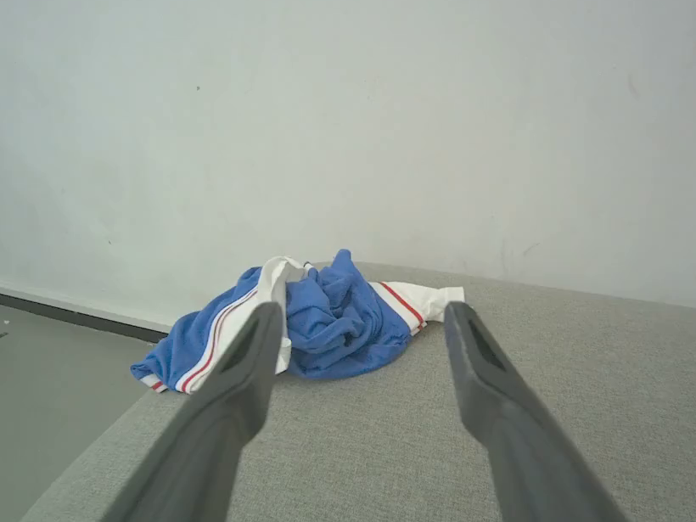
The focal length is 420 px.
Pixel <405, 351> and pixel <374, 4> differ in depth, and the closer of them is pixel <405, 351>.
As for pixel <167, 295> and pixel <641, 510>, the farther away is pixel <167, 295>.
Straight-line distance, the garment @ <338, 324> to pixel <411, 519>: 14.4 centimeters.
